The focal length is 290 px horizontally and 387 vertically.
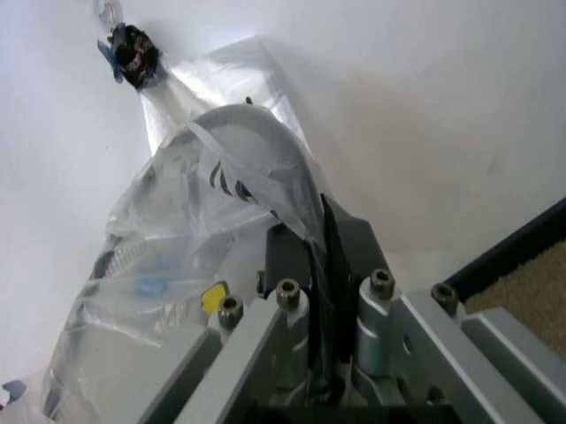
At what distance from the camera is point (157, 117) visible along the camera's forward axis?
1.332 ft

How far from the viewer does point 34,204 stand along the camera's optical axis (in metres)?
0.499

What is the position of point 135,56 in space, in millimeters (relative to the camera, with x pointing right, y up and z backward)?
(-187, 154, -370)

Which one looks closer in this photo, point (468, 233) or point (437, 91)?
point (437, 91)

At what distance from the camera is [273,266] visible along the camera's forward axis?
3.78 inches

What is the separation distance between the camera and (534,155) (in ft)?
1.362

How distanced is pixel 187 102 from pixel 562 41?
0.496 m

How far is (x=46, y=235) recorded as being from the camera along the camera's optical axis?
52.0cm

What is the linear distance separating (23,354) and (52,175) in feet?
1.248

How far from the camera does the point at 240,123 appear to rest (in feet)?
0.446

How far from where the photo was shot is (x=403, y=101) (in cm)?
40.0

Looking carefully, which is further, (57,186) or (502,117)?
(57,186)

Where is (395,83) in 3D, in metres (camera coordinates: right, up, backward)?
(0.160, 0.135, -0.393)

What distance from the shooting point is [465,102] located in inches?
15.56

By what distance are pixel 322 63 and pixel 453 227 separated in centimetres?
29.1

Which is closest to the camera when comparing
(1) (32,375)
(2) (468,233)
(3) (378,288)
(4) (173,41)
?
(3) (378,288)

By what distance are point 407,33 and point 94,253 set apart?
58.0cm

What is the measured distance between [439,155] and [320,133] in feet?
0.590

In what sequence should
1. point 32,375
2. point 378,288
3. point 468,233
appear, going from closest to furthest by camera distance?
point 378,288
point 468,233
point 32,375

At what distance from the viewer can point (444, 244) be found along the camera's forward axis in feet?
1.555

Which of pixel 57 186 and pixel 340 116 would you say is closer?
pixel 340 116

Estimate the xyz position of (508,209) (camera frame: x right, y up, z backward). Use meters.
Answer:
(0.361, 0.005, -0.447)

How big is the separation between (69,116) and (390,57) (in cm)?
47.9
